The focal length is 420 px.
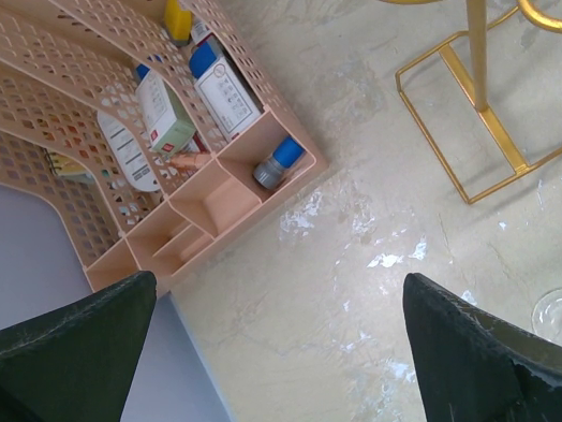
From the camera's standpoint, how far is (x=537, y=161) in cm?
36.8

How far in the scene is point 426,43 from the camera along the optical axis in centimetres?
45.5

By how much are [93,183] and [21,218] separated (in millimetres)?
137

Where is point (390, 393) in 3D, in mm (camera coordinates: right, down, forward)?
(124, 206, 463)

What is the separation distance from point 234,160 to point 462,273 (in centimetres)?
28.2

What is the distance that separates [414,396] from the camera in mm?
451

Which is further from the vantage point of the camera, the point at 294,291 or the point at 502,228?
the point at 294,291

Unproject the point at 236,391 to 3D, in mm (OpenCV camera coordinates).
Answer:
(-58, 237, 551)

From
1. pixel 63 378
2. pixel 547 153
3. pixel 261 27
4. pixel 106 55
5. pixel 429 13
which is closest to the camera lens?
pixel 63 378

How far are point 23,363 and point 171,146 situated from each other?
18.77 inches

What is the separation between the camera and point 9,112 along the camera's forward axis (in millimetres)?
499

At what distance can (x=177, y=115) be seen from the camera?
51.5 cm

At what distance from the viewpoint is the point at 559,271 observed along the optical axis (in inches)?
15.49

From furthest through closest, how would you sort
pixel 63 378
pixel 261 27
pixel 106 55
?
1. pixel 106 55
2. pixel 261 27
3. pixel 63 378

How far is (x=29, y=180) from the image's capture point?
0.57 metres

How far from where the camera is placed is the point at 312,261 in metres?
0.51

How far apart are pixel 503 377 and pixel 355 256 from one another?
0.41 metres

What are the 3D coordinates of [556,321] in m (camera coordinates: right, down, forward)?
(0.271, 0.109, 0.394)

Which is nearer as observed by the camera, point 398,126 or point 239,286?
point 398,126

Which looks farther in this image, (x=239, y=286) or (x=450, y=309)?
(x=239, y=286)

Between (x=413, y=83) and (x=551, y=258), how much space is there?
0.765 ft

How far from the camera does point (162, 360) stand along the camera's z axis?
559 mm

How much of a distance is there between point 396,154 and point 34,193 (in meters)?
0.47
